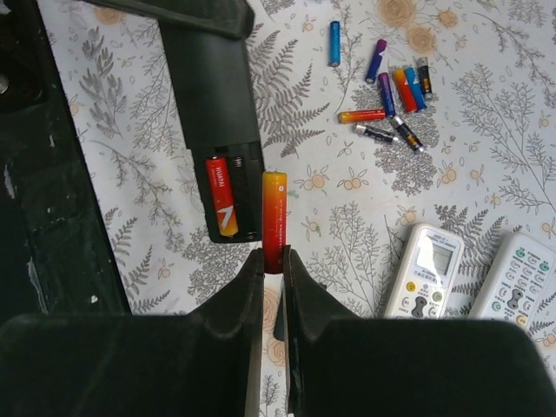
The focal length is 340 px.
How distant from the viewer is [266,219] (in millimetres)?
140

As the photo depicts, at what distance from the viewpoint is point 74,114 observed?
31.2 cm

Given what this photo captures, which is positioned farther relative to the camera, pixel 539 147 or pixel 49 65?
pixel 539 147

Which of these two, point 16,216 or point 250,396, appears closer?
point 250,396

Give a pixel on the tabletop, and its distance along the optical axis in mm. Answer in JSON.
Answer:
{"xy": [122, 148], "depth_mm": 312}

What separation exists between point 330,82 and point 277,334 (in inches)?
9.51

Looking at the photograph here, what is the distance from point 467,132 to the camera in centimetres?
33.7

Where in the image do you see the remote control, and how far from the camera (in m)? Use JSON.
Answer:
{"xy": [208, 87], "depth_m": 0.157}

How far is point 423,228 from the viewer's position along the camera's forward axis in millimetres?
301

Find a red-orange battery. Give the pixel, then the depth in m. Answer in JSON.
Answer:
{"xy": [274, 217], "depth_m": 0.139}

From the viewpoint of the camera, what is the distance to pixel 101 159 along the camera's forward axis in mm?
310

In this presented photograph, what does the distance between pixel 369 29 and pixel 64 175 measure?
326 mm

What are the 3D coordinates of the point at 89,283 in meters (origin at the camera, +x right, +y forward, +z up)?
(-0.167, 0.300, -0.063)

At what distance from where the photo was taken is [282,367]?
0.303 meters

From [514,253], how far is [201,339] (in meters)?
0.351

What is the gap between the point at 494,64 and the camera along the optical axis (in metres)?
0.347

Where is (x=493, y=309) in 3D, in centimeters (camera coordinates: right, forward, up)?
(18.9, 29.8, -8.6)

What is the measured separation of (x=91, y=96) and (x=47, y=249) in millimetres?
145

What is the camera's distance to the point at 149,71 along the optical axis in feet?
1.054

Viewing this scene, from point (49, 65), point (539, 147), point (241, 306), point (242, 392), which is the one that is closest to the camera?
point (242, 392)
